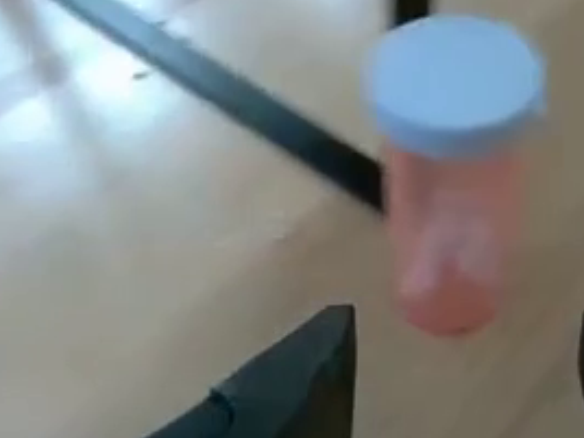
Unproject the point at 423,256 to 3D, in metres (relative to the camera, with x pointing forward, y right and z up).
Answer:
(0.123, 0.023, -0.007)

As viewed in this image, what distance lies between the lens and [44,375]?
15.0 cm

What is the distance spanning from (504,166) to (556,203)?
0.061 m

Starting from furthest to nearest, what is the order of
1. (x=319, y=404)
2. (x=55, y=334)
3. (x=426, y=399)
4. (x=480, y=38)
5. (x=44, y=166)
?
1. (x=44, y=166)
2. (x=55, y=334)
3. (x=426, y=399)
4. (x=480, y=38)
5. (x=319, y=404)

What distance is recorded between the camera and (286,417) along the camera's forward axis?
0.070 m

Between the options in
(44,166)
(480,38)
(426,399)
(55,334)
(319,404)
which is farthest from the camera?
(44,166)

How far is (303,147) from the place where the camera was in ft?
0.589

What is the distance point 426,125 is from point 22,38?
0.165m

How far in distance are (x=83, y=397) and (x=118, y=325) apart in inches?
0.63

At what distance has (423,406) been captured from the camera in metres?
0.132

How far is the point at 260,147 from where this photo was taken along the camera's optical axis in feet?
0.596

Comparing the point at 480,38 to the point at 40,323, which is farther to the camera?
the point at 40,323

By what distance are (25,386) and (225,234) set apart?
50 millimetres

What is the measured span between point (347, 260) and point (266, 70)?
2.75 inches

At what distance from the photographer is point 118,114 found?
19.7 centimetres

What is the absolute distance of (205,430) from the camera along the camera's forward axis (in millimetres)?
69

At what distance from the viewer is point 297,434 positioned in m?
0.070

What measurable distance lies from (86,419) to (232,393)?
0.247ft

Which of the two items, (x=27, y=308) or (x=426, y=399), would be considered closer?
(x=426, y=399)

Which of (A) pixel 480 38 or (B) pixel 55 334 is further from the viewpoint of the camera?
(B) pixel 55 334

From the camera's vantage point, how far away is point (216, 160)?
0.594 ft

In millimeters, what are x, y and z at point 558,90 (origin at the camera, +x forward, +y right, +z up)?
(180, 71, 35)

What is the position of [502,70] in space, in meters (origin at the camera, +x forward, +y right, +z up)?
(0.100, 0.031, 0.022)
